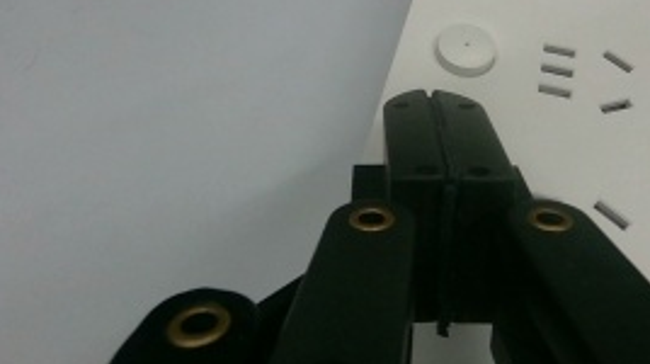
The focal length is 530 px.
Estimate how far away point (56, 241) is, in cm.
13.5
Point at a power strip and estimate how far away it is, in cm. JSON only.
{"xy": [537, 30], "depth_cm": 13.2}
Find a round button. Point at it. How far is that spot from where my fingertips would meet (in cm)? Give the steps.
Where the fingertips would meet: pixel (440, 174), depth ≈ 11.2 cm
Round button: pixel (466, 49), depth ≈ 12.6 cm
Forward = object depth - fingertip depth = 12.6 - 11.2 = 1.4 cm
Right of the fingertips ≈ 0.8 cm
Down from the fingertips ≈ -3.0 cm
Straight-line distance = √(forward² + right² + down²) = √(1.4² + 0.8² + (-3.0)²) = 3.4 cm
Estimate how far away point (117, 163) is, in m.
0.146
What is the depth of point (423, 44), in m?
0.129
